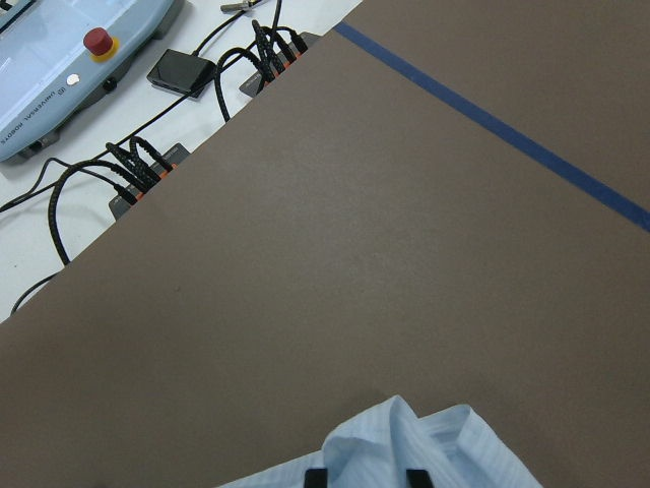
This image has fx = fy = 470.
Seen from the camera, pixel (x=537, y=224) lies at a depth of twenty-six centimetres.
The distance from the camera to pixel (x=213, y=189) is thirty-three centimetres.
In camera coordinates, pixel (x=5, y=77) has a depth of fifty-seven centimetres.
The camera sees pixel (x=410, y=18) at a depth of thirty-five centimetres.
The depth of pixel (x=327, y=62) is thirty-five centimetres.
